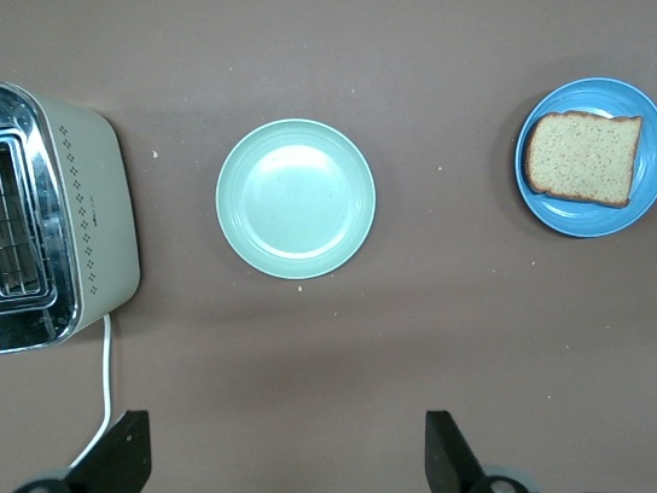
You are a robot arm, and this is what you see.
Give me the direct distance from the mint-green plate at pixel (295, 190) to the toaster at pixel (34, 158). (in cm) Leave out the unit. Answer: 29.1
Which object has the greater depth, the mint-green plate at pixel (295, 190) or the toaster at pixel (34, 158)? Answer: mint-green plate
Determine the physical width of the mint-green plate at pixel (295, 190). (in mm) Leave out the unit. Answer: 199
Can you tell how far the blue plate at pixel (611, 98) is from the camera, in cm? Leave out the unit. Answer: 59.6
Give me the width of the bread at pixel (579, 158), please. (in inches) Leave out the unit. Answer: 5.4
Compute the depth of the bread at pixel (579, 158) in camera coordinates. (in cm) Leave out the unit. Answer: 58.7
